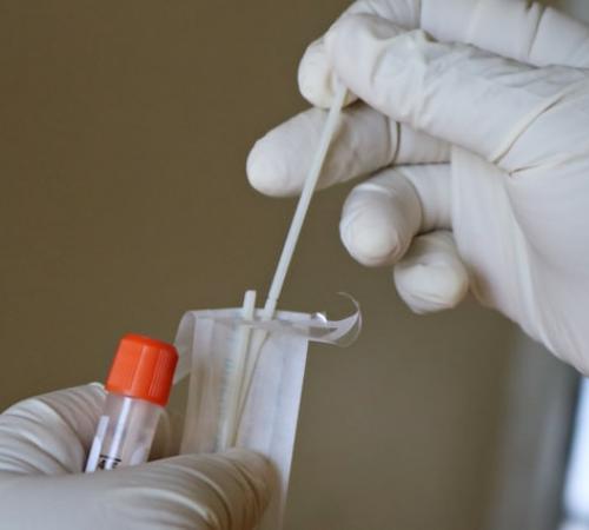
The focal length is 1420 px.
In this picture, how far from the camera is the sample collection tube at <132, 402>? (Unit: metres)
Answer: 0.367 m
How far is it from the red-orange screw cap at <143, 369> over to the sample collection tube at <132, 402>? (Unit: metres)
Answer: 0.013 m
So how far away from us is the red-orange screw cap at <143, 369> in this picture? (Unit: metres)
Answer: 0.359 m
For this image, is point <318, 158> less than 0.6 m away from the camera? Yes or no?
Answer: yes
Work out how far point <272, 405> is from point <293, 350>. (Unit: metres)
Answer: 0.016 m
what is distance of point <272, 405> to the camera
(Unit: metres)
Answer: 0.393 m
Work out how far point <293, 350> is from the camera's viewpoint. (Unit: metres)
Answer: 0.392 m
